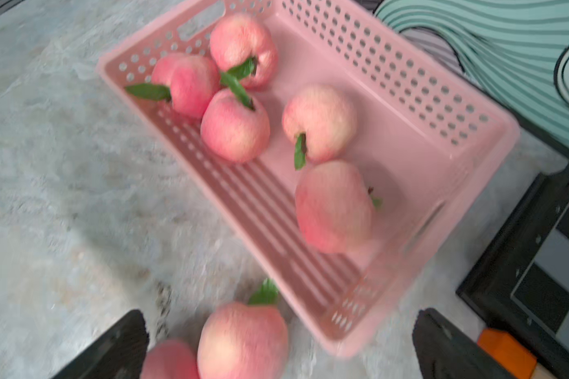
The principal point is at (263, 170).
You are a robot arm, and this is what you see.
How far and in which direction is the peach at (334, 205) from the gripper's fingertips? Give it as x, y, z in mm using camera axes x right, y down, z forward. Answer: (53, -21, 145)
